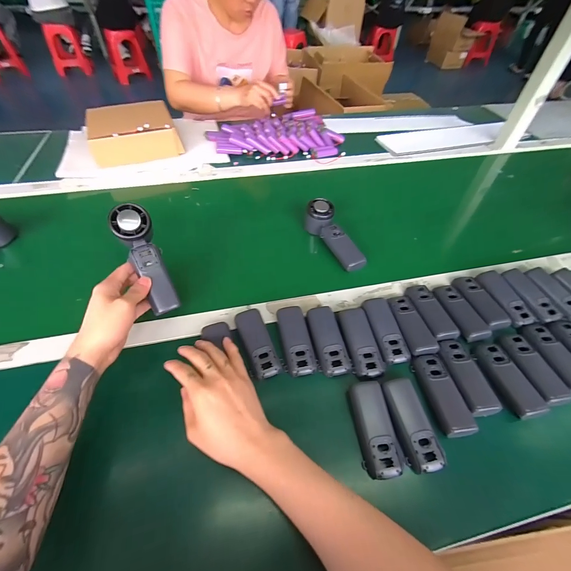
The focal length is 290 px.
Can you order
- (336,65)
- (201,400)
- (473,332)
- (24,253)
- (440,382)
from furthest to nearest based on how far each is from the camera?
(336,65)
(24,253)
(473,332)
(440,382)
(201,400)

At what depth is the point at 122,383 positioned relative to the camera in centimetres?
41.5

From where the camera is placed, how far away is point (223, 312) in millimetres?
474

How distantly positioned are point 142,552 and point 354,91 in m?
1.532

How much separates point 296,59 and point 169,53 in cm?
85.6

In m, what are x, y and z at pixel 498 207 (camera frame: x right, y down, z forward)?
(0.676, -0.247, 0.934)

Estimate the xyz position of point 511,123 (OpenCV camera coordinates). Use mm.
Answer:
(617, -443, 803)

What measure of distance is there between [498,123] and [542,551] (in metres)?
1.025

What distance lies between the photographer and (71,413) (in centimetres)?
31.3

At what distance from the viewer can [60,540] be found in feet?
1.062

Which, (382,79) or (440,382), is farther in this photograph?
(382,79)

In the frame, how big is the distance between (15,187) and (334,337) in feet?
2.571

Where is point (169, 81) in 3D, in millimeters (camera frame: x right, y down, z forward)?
(-356, -626, 903)

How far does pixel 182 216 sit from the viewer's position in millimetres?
653

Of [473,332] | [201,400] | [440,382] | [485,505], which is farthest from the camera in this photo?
[485,505]

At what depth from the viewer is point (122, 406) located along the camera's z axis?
1.346ft

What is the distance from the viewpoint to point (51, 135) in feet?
2.686

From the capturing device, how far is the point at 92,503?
0.359 m

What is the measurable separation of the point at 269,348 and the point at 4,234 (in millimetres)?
549

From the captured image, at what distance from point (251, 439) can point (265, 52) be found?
120.9cm

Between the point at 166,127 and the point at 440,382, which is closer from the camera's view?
the point at 440,382

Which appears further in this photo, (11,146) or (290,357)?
(11,146)

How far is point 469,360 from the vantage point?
0.413 metres
